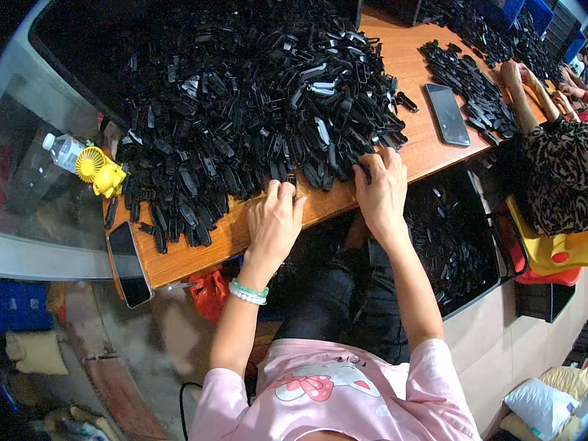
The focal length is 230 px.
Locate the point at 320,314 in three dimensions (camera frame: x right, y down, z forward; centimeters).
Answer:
(5.7, 21.2, 47.8)

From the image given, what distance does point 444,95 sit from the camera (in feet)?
1.219

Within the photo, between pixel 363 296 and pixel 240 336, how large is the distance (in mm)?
273

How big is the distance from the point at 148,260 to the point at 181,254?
86mm

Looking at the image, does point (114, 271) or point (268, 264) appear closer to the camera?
point (268, 264)

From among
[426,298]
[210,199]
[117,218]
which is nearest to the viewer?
[426,298]

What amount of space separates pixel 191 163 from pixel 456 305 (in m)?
0.887

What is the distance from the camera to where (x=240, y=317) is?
0.988 feet

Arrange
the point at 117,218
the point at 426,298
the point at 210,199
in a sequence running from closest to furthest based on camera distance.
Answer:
the point at 426,298 < the point at 210,199 < the point at 117,218

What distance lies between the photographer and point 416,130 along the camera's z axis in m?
0.373

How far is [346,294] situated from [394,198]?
0.891 feet

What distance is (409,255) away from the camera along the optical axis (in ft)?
0.926

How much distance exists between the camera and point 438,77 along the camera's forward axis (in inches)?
15.02

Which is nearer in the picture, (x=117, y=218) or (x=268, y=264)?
(x=268, y=264)

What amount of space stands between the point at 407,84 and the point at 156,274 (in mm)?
658

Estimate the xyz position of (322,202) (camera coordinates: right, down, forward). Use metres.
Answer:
(0.045, -0.029, 0.361)

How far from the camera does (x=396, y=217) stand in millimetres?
279

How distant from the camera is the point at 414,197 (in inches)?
28.72

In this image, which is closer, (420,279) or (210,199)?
(420,279)

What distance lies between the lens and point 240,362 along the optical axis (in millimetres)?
303

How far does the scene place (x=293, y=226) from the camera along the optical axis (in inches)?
12.45

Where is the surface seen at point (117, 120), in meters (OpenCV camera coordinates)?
(-0.397, -0.219, 0.352)

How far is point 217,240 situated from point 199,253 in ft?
0.139
